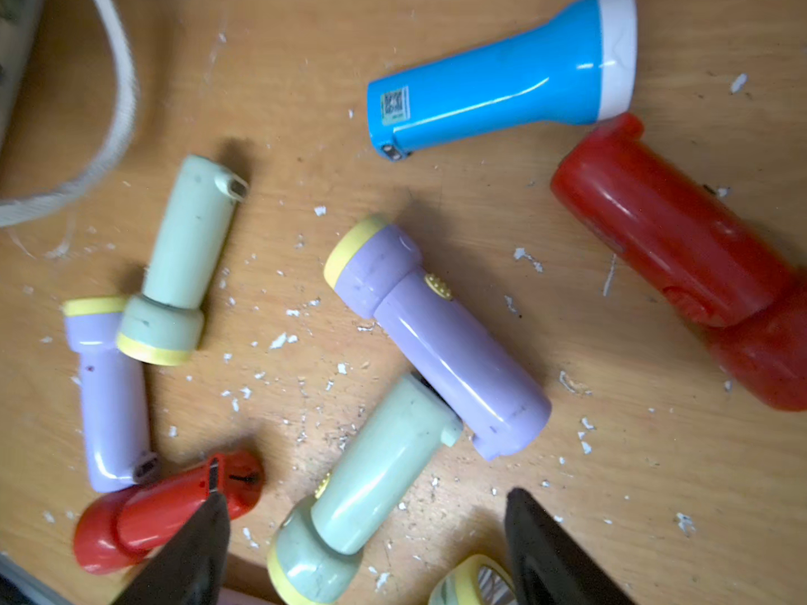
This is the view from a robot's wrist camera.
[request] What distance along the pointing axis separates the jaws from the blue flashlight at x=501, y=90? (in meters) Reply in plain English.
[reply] Projected onto the approach axis, the distance from the fingertips to the blue flashlight at x=501, y=90 comes to 0.127 m.
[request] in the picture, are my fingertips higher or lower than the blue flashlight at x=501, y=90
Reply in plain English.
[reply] In the picture, the fingertips appear lower than the blue flashlight at x=501, y=90.
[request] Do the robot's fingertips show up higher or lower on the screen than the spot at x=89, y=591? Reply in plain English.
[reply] In the camera image, the robot's fingertips appear higher than the spot at x=89, y=591.
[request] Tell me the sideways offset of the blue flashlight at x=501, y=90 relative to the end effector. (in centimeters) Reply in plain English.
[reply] Taken left-right from the claw, the blue flashlight at x=501, y=90 is located 6.0 cm to the right.
